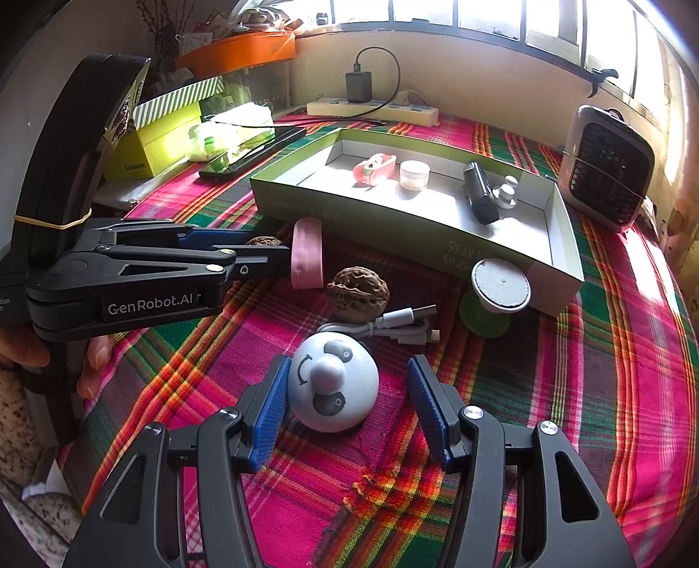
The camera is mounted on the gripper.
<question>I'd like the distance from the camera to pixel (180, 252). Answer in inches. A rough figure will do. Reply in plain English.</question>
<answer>Along the camera's viewing axis, pixel (180, 252) is 4 in out.</answer>
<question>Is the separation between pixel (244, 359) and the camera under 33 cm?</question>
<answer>Yes.</answer>
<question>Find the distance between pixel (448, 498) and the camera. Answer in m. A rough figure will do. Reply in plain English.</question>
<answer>From the viewpoint of this photo, pixel (448, 498) is 0.08 m away.</answer>
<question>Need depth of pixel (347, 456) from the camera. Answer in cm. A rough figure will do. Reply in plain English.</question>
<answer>The z-distance from the camera to pixel (347, 456) is 10 cm.</answer>
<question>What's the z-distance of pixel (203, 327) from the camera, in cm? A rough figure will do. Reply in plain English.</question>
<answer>The camera sees pixel (203, 327) at a depth of 15 cm.</answer>
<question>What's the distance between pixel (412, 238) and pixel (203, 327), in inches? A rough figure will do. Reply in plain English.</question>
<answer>A string stretched from pixel (412, 238) to pixel (203, 327) would measure 6 in.</answer>
